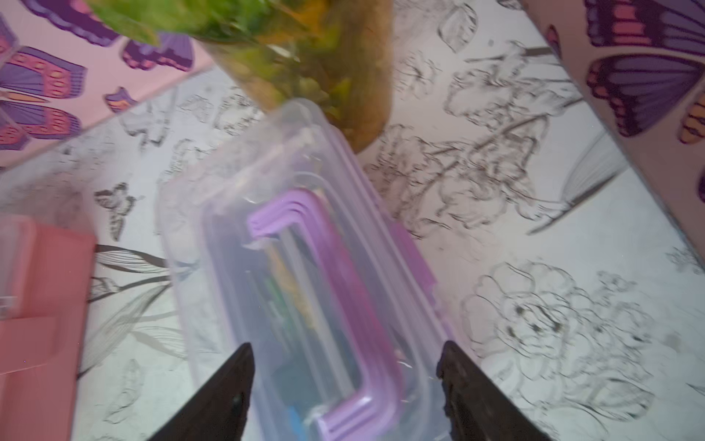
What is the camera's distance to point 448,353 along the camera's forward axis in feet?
0.29

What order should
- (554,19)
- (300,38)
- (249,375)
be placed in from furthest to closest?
(554,19) > (300,38) > (249,375)

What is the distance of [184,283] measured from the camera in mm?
307

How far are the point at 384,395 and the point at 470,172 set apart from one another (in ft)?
0.72

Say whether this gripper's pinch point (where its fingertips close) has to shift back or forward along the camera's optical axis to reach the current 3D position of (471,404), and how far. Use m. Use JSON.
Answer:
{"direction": "back", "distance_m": 0.022}

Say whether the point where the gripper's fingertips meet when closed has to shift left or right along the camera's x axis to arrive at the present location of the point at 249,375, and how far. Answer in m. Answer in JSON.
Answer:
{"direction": "left", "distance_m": 0.036}

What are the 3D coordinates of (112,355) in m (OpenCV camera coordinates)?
(-0.290, 0.160, 0.307)

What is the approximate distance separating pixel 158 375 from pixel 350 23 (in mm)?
383

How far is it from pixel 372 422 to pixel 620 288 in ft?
0.78

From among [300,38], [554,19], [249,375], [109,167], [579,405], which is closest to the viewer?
[249,375]

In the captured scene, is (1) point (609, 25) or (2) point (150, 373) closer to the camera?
(1) point (609, 25)

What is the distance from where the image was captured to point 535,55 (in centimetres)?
27.2

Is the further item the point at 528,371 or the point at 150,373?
the point at 150,373

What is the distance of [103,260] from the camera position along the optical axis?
0.35 meters

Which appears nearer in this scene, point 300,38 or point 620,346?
point 300,38

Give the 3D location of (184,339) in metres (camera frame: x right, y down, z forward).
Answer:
(-0.190, 0.133, 0.289)

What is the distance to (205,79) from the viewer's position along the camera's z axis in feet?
1.27

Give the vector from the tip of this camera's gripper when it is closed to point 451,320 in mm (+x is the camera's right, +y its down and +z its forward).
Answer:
(97, 39, 134)

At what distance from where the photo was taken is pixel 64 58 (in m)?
0.35

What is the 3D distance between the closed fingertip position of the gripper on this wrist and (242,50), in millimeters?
168

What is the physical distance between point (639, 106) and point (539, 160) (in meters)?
0.09

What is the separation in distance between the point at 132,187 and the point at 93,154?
120 mm

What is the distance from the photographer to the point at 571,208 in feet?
0.75

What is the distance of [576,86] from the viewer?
0.829 feet

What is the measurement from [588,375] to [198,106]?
1.748 ft

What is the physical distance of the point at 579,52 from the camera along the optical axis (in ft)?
0.85

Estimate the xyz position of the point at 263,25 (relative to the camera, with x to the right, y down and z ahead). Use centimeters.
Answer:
(-4.6, -9.9, 13.7)
